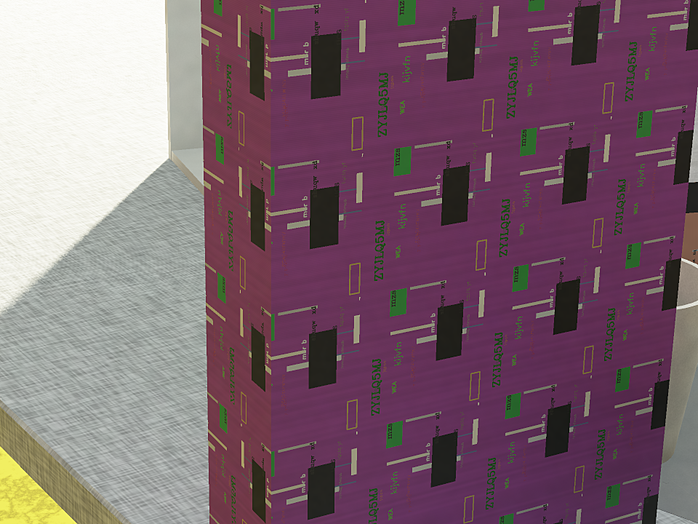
[request] Depth reading at the surface at (x=211, y=517)?
[reply] 68.8 cm
[request] Can you measure the surface at (x=664, y=113) to the surface at (x=484, y=377)?
[reply] 13.1 cm
[request] How far does the surface at (x=664, y=113) lie from the point of view of this shot?
[reply] 66.1 cm
[request] How far from the camera would you say the surface at (x=19, y=355) is?
[reply] 92.6 cm
[request] Estimate depth: the surface at (x=484, y=377).
[reply] 66.0 cm
[request] Is the surface at (x=72, y=248) nearer than 200 cm to the camera or not? Return a boolean.
[reply] true
[request] what depth is the surface at (x=679, y=46) at
[reply] 65.4 cm
[request] How far is it from the surface at (x=498, y=519) over to the surface at (x=211, y=517)?
[reply] 12.3 cm
